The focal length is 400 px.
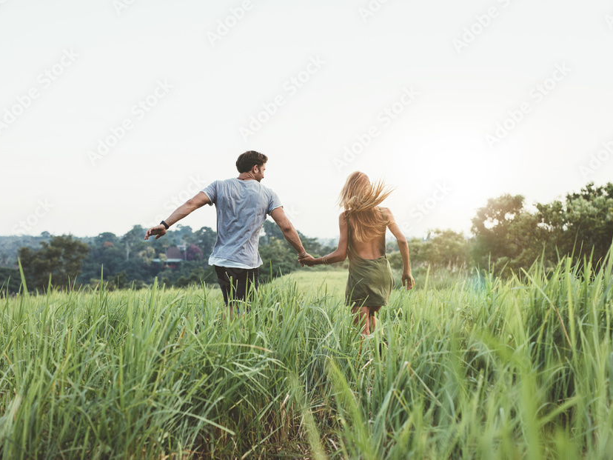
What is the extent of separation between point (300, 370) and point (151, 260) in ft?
193

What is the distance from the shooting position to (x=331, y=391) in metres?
2.74

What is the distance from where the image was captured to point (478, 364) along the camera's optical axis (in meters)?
2.32

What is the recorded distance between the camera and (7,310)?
3.71 metres

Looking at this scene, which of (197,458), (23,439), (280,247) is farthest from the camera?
(280,247)

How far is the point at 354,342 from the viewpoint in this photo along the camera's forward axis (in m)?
3.03

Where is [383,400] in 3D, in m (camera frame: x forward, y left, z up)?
(2.20, -0.43, -0.94)

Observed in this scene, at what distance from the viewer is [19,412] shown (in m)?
1.91

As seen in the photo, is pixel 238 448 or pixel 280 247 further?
pixel 280 247

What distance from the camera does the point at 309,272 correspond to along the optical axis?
2987cm

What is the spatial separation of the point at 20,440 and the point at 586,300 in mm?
3164

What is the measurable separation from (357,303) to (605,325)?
7.59 feet

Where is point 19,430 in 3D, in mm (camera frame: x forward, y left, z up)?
(1903, 1315, -919)

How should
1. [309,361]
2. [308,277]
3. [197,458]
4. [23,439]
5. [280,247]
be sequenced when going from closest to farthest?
[23,439] < [197,458] < [309,361] < [308,277] < [280,247]

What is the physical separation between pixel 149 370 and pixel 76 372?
1.98ft

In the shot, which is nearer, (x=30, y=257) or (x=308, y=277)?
(x=308, y=277)

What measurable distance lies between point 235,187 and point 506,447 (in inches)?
145

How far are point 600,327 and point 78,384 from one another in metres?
2.82

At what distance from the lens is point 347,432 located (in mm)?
1872

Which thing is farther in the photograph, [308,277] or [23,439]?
[308,277]

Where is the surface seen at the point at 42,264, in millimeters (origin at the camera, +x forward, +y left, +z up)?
(40613, 25874, -3432)

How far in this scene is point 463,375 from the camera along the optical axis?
6.97 ft

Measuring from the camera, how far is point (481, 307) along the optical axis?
274cm
